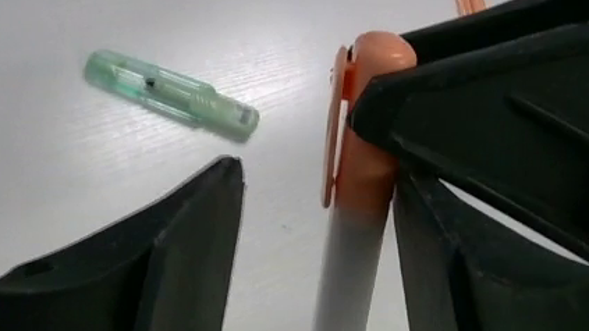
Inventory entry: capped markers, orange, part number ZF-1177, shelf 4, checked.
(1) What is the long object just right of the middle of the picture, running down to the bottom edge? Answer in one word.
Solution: Marker
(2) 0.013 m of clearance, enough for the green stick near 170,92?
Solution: No.
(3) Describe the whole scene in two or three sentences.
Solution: Black gripper parts come in from the right and from the bottom of the view, around a marker with an orange cap and a pale body. A slim, see-through green object lies on the white surface at the upper left. A bit of something orange shows at the top edge on the right.
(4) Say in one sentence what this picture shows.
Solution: A close view of a black gripper around a marker with an orange cap, with a small green translucent object lying on a pale surface nearby.
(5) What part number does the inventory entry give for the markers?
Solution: ZF-1177
